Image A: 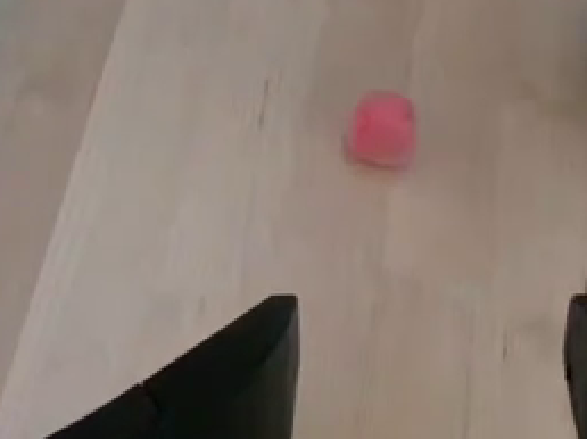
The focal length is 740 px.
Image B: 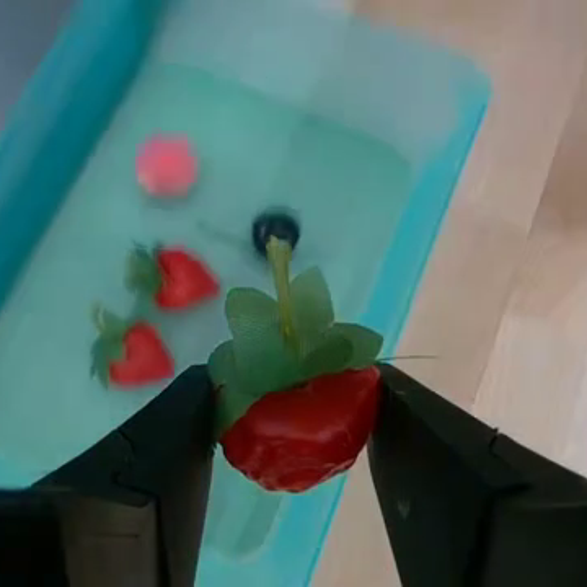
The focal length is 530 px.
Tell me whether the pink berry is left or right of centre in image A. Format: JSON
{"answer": "right"}
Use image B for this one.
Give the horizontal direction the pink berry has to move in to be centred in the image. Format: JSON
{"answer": "right"}
